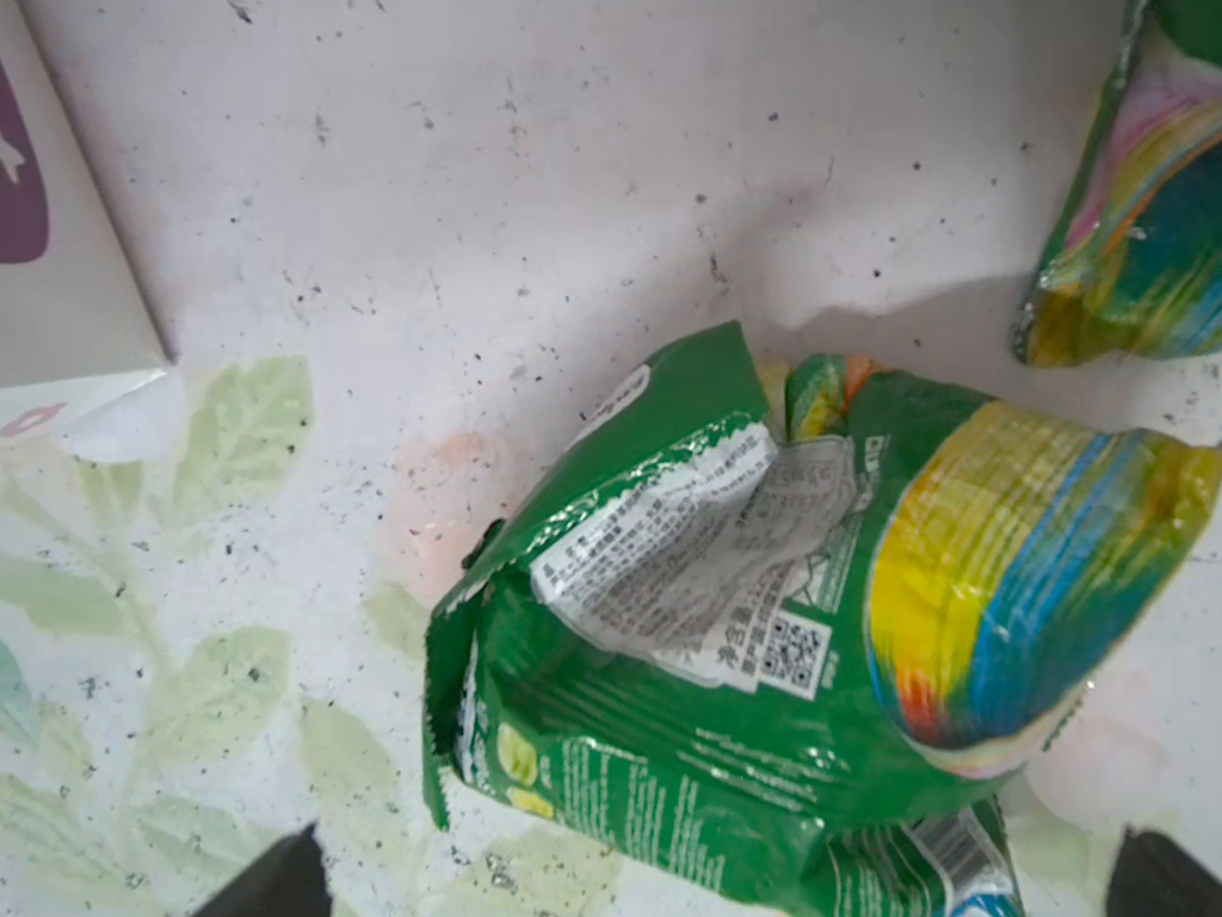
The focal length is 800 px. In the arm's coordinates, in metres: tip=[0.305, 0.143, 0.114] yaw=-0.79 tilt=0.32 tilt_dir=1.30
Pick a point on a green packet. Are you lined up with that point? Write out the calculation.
Green packet: pixel (800, 601)
Spot straight below the gripper: (752, 679)
Gap right in the picture ≈ 0.008 m
Gap up in the picture ≈ 0.012 m
Picture right, in the arm's axes = (cos(yaw), sin(yaw)) = (cos(-0.79), sin(-0.79)) = (0.704, -0.710)
Picture up, in the arm's axes = (-sin(yaw), cos(yaw)) = (0.710, 0.704)
Move = gap right × picture right + gap up × picture up = 0.008 × (0.704, -0.710) + 0.012 × (0.710, 0.704) = (0.014, 0.003) m
New position = tip + move = (0.305, 0.143) + (0.014, 0.003) = (0.319, 0.146) m
Length of the move = √(0.014² + 0.003²) = 0.014 m
Lined up (within 0.02 m)? 0.014 < 0.02, so yes
